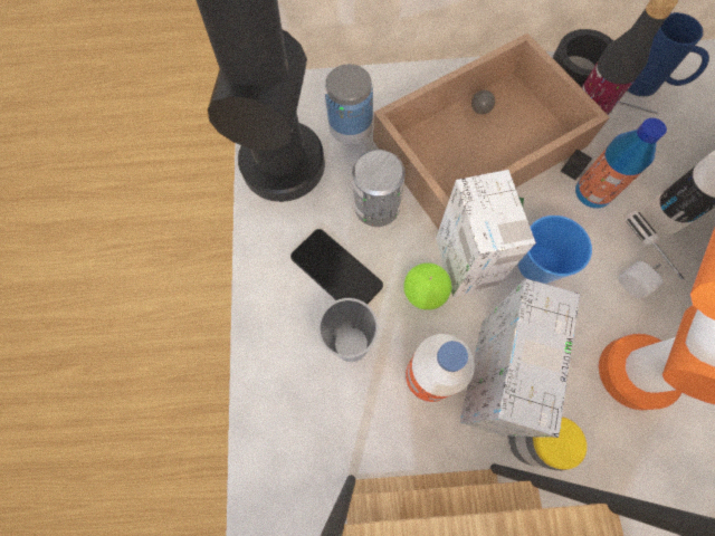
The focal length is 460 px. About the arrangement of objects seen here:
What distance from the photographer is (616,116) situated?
78.5 cm

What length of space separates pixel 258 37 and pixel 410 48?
67.6 cm

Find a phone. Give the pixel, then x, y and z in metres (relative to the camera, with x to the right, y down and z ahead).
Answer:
[335,268], at (-0.033, 0.001, 0.693)

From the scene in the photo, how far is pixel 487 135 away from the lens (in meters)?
0.77

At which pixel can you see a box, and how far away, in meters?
(523, 363), 0.453 meters

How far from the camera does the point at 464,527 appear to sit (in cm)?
30.5

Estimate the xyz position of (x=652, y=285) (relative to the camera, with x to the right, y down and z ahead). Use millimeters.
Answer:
(415, 24, 640)

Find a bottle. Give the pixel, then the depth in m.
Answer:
(626, 57), 0.632 m

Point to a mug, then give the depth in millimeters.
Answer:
(670,54), 710 millimeters

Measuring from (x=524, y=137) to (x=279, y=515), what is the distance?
687mm

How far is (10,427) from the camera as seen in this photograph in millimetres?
1376

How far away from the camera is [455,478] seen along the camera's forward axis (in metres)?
0.59

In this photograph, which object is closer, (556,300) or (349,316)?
(556,300)

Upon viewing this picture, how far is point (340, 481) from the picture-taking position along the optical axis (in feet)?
1.97

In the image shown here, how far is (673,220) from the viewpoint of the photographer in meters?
0.67

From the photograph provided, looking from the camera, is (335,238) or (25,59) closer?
(335,238)

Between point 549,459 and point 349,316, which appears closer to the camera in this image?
point 549,459

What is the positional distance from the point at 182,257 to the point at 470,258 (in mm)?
1238

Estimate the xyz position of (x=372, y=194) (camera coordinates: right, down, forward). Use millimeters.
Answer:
(21, -100, 624)

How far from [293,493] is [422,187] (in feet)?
1.52

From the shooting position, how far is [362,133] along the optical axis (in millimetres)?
752
